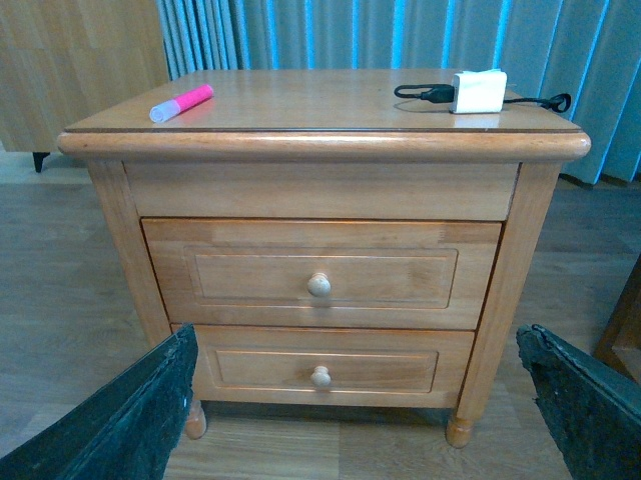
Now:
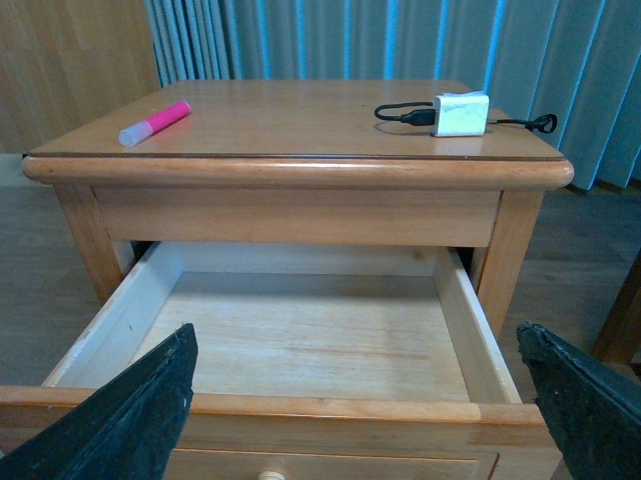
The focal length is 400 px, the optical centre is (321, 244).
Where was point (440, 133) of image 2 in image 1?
[458, 110]
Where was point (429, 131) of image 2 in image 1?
[448, 108]
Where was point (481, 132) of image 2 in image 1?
[498, 109]
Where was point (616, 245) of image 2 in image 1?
[623, 237]
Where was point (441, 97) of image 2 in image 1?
[460, 74]
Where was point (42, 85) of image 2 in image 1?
[53, 83]
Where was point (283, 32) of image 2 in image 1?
[292, 28]
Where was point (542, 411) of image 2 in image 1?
on the gripper
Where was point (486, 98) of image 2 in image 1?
[503, 75]
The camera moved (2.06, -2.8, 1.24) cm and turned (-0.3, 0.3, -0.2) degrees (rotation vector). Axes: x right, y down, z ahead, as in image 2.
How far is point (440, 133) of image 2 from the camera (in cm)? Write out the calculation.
Same point in image 1: (458, 110)
Lens distortion: small
With the camera's turn undone = (458, 110) rotated by (0.3, -0.3, 0.2) degrees = (456, 108)
Shift in y = 108 - 133 = -25 px
Pixels from centre = 108 - 244 = -136 px
Depth = (focal length × move down - pixels from centre × move ahead) / shift = (400 × (-2.8) - (-136) × 1.24) / (-25) = (-1120 - (-168.64)) / (-25) = -951.36 / (-25) = 38.1 cm
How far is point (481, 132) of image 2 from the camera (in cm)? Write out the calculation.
Same point in image 1: (498, 109)
Lens distortion: small
With the camera's turn undone = (498, 109) rotated by (0.3, -0.3, 0.2) degrees = (496, 108)
Shift in y = 108 - 132 = -24 px
Pixels from centre = 108 - 244 = -136 px
Depth = (focal length × move down - pixels from centre × move ahead) / shift = (400 × (-2.8) - (-136) × 1.24) / (-24) = (-1120 - (-168.64)) / (-24) = -951.36 / (-24) = 39.6 cm
